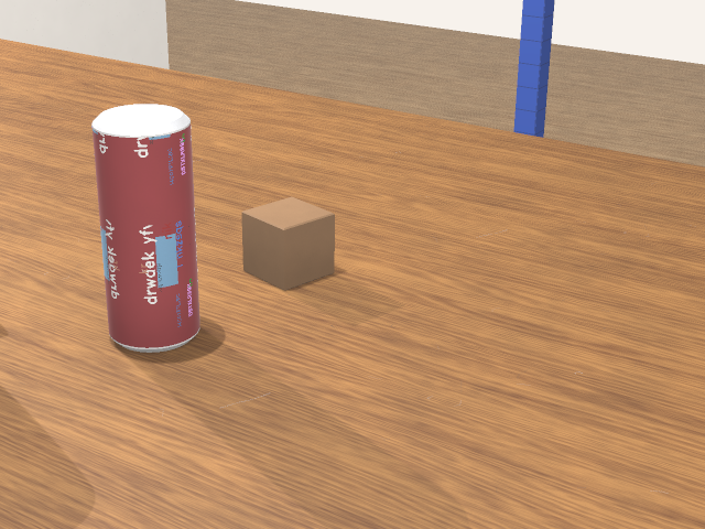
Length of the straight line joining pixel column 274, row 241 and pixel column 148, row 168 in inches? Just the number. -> 5
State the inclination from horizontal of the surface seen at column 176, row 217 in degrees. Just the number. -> 90
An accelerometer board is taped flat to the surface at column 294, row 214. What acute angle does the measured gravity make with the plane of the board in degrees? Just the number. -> 90
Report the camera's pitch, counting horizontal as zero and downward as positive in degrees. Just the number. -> 23
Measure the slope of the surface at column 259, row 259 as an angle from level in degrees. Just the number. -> 90
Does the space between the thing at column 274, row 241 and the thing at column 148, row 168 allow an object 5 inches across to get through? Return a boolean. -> False
